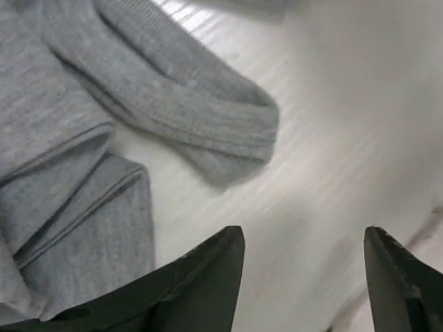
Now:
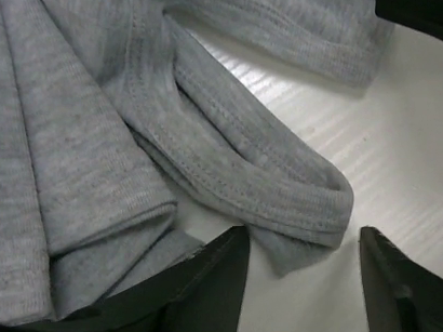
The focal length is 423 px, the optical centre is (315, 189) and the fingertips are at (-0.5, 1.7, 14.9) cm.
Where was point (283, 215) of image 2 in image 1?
[217, 132]
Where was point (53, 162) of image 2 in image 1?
out of view
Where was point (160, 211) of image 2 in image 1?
[99, 131]
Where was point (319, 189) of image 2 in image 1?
[247, 106]
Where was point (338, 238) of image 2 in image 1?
[269, 151]
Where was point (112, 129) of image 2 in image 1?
[38, 54]
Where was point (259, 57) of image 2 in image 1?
out of view
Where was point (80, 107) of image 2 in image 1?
out of view
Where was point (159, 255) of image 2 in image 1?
[101, 179]
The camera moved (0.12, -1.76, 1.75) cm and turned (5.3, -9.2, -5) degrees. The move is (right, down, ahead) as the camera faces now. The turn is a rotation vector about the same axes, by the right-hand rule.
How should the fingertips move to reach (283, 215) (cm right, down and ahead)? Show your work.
Same point in image 1: (217, 132)
Lens distortion: small
Corrected for the turn = (217, 132) rotated by (-5.3, 9.2, 5) degrees = (291, 167)
Shift in y = 167 − 215 = -48 px
Pixels from centre = 167 − 189 = -22 px
Depth = (focal length × move down − pixels from centre × move ahead) / shift = (423 × (-1.76) − (-22) × 1.75) / (-48) = (-744.48 − (-38.5)) / (-48) = -705.98 / (-48) = 14.7 cm
Right of the camera = (x − centre x) × depth / focal length = (283 − 315) × 14.7 / 423 = -1.1 cm
Down from the camera = (y − centre y) × depth / focal length = (215 − 189) × 14.7 / 423 = 0.9 cm
From the fingertips = (right, down, depth) − fingertips = (-1.1, 0.9, 14.7) − (-0.5, 1.7, 14.9) = (-0.6, -0.8, -0.2) cm
Between the fingers? yes
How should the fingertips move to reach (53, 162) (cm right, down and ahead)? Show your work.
Same point in image 1: out of view, so can't triangulate
Depth by eye ≈ 13.1 cm
Right of the camera = (x − centre x) × depth / focal length = (53 − 315) × 13.1 / 423 = -8.1 cm
Down from the camera = (y − centre y) × depth / focal length = (162 − 189) × 13.1 / 423 = -0.8 cm
From the fingertips = (right, down, depth) − fingertips = (-8.1, -0.8, 13.1) − (-0.5, 1.7, 14.9) = (-7.6, -2.5, -1.8) cm
Between the fingers? no
